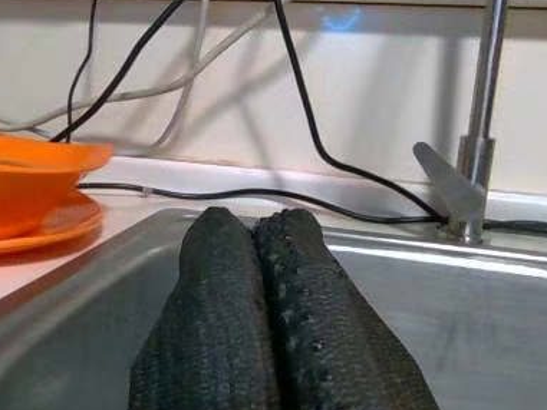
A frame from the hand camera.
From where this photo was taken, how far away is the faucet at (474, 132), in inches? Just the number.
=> 19.6
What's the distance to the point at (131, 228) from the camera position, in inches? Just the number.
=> 18.7
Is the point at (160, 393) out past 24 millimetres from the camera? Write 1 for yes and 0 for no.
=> 1
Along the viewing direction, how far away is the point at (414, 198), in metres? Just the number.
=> 0.541
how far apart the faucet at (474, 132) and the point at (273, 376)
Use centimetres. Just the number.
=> 47.1
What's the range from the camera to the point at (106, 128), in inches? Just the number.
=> 24.4
